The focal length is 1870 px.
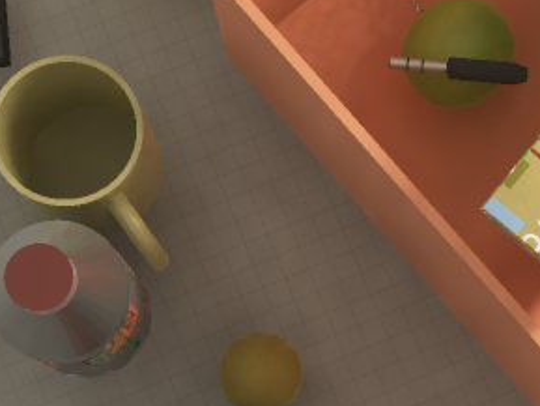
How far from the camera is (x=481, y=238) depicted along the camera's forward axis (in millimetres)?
987

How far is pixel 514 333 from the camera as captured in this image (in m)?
0.848

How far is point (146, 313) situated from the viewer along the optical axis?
3.167 ft

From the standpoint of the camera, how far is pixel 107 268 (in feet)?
2.852

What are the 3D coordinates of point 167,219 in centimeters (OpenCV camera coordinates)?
(-5.4, 0.9, 99.8)

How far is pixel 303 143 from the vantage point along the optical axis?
100.1 centimetres

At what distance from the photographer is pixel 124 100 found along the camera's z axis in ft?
3.129

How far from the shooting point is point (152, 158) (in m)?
0.947

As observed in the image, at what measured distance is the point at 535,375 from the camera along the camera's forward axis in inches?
34.95

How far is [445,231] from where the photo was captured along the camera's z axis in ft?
2.692
